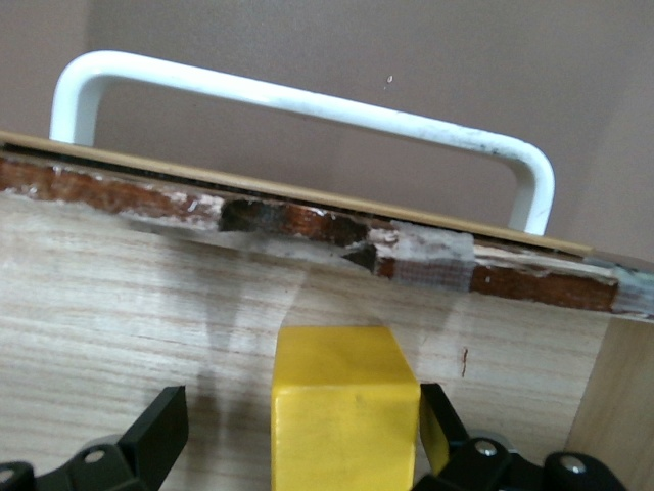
Tell me the coordinates of the white handle in the camera's frame of reference, where the axes are x right, y down, z forward, in cm. (-7.4, -5.1, 11.8)
